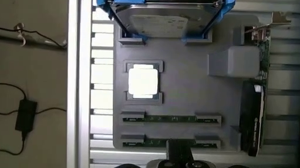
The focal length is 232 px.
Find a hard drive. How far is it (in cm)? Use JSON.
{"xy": [165, 23], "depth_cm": 25.6}
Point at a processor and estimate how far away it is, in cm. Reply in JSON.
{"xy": [143, 80], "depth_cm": 33.6}
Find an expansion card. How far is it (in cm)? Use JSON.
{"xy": [253, 120], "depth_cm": 27.9}
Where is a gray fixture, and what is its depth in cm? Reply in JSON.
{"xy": [191, 94], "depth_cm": 34.8}
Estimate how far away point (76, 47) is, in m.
0.358
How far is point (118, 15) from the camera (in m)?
0.226
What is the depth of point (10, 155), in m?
1.204
